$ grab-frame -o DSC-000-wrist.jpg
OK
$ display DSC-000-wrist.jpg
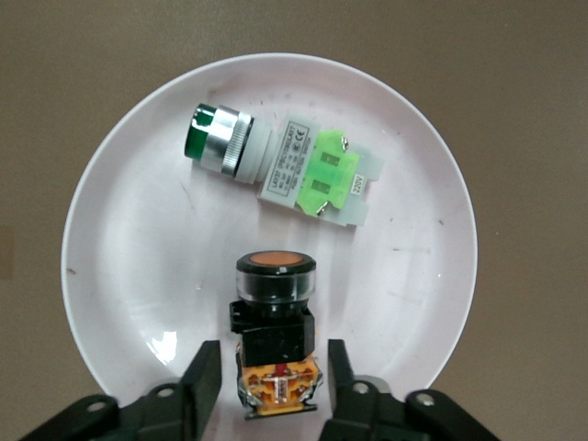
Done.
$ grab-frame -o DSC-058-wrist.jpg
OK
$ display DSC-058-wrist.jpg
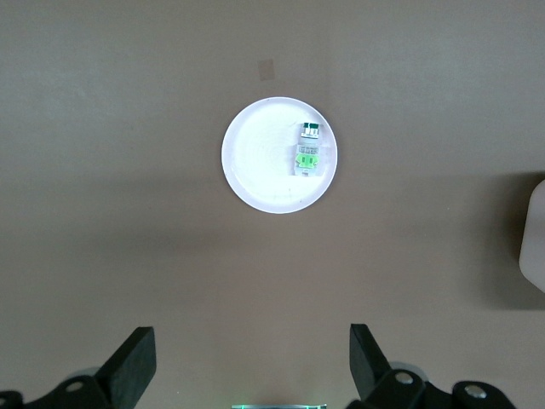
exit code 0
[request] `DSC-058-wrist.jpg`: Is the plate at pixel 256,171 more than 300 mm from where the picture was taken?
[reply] yep
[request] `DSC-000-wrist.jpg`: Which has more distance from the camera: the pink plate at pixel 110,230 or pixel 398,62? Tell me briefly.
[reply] Pixel 398,62 lies farther out.
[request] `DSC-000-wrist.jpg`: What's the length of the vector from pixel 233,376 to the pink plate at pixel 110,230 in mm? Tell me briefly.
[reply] They're about 89 mm apart.
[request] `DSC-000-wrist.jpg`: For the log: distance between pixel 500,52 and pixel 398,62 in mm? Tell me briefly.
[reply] Best guess: 59 mm.
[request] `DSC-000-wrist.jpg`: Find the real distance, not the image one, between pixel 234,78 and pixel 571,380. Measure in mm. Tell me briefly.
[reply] roughly 254 mm
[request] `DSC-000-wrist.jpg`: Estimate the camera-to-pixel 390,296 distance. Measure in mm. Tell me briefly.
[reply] The depth is 186 mm.
